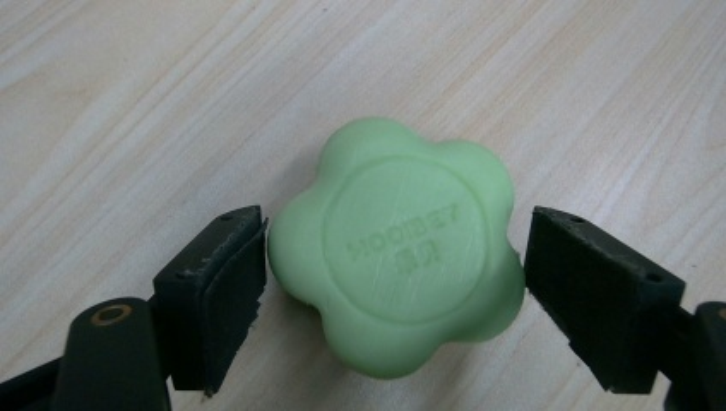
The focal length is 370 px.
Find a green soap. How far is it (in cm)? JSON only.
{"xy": [391, 252], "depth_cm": 8.4}
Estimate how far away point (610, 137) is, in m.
0.130
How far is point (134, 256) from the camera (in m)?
0.116
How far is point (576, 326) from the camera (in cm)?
7.7
